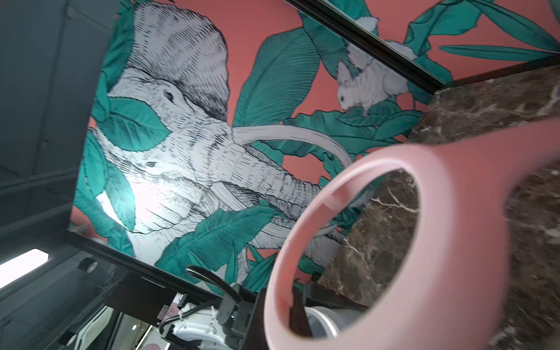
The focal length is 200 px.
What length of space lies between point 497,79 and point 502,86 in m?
0.026

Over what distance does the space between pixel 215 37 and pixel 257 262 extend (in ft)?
2.380

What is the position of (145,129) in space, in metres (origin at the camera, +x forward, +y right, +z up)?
(0.636, -0.428, 0.154)

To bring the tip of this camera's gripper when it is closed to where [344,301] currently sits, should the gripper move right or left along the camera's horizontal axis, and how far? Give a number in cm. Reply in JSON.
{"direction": "right", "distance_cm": 8.1}

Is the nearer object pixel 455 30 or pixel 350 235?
pixel 455 30

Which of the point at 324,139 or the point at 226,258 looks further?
the point at 226,258

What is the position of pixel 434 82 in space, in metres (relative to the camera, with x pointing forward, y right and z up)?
(0.579, 0.465, 0.270)

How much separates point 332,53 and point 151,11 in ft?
1.741

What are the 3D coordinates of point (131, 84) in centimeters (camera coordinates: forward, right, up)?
(60.1, -44.8, 27.2)

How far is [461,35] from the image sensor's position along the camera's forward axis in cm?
42.5

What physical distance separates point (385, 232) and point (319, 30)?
562 mm

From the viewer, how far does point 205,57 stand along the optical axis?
58.4 cm

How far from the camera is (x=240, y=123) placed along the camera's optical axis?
635 mm

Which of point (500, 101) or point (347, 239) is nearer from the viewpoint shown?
point (500, 101)

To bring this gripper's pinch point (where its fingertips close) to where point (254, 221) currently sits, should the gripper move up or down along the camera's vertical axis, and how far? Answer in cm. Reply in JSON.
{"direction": "down", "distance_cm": 9.4}

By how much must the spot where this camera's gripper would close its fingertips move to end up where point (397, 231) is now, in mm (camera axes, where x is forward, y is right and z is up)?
(390, 296, -68)

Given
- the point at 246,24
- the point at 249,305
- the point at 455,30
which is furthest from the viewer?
the point at 246,24

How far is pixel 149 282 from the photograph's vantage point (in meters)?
0.833

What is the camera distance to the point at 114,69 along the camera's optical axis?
23.23 inches

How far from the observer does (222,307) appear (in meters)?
0.315

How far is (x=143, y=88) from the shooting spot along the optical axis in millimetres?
603

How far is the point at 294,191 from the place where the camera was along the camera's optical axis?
2.303ft

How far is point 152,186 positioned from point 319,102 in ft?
2.063

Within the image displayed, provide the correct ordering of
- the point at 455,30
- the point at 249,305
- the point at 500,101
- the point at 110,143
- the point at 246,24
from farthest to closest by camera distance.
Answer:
1. the point at 110,143
2. the point at 246,24
3. the point at 455,30
4. the point at 500,101
5. the point at 249,305

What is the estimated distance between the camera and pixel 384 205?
56.8 centimetres

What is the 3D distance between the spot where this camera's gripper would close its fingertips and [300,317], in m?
0.027

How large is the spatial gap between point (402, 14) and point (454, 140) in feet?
0.970
